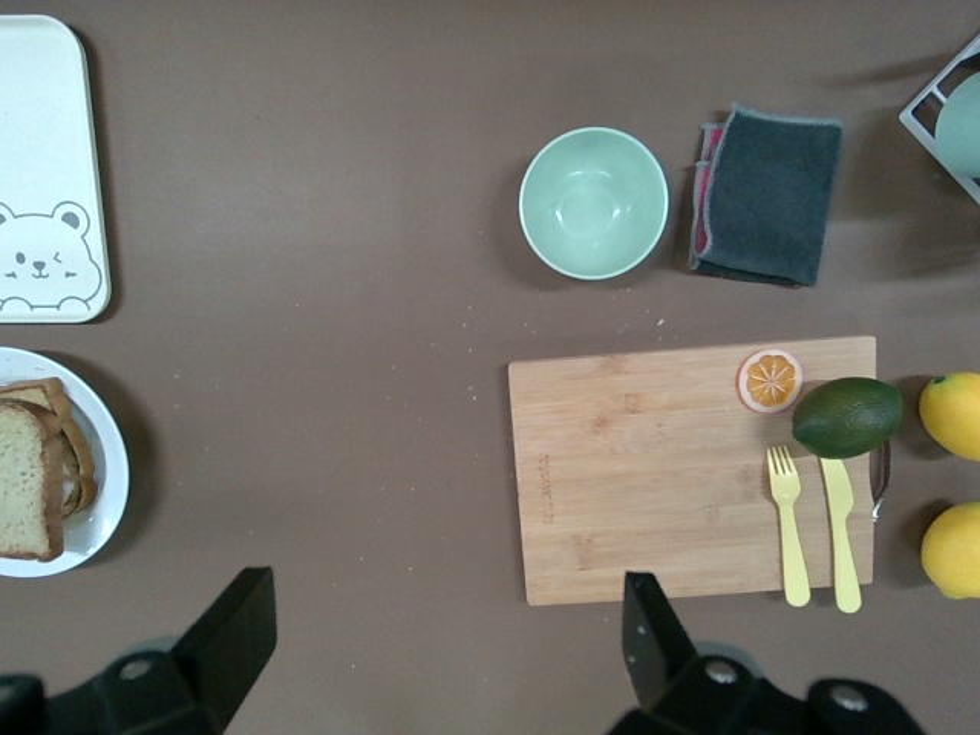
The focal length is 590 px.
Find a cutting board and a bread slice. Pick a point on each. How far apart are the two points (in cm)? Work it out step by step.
Cutting board: at (640, 447), depth ≈ 54.5 cm
Bread slice: at (32, 535), depth ≈ 52.3 cm
Offset in the image plane ≈ 55.1 cm
Depth offset = 54.5 - 52.3 = 2.2 cm
Straight-line distance = sqrt(offset in the image plane^2 + depth offset^2) = sqrt(55.1^2 + 2.2^2) = 55.1 cm
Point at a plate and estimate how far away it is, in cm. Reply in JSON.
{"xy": [89, 527], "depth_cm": 57.4}
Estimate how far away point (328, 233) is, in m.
0.54
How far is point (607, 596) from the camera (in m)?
0.57
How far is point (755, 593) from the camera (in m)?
0.57
